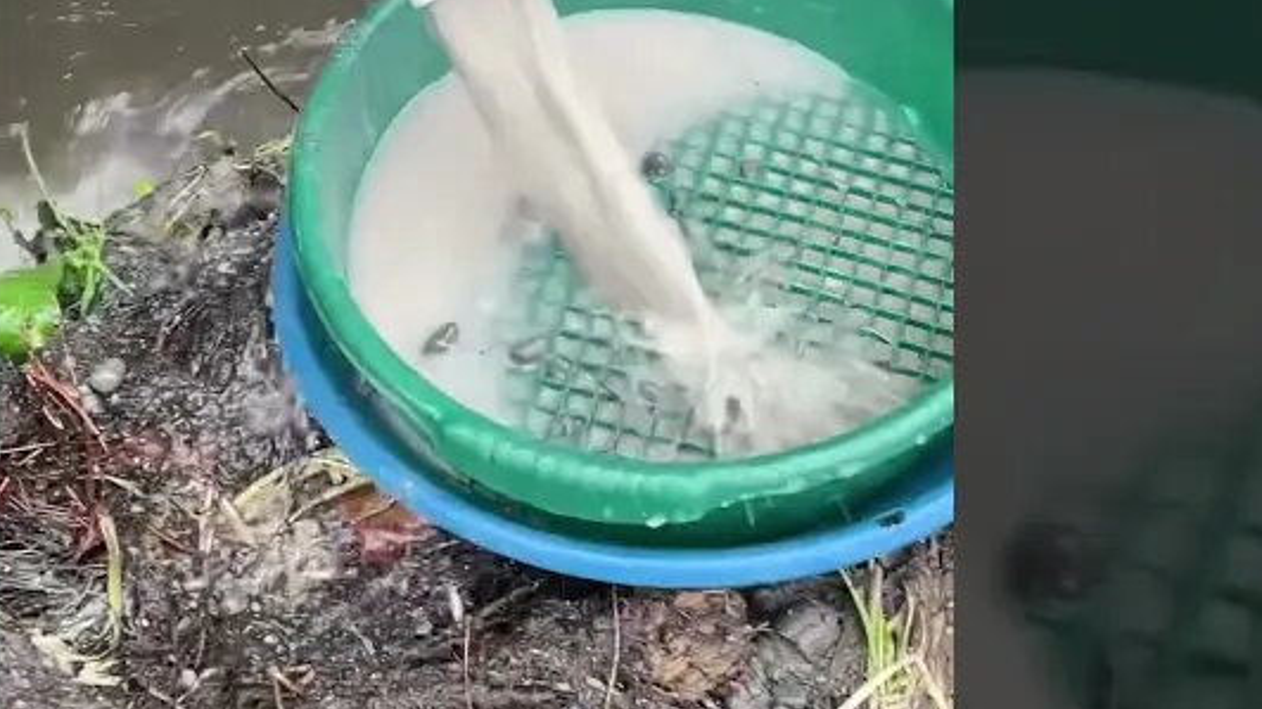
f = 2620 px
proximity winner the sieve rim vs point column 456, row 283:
the sieve rim
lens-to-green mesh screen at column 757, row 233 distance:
1.3 meters
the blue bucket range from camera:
1.2 meters
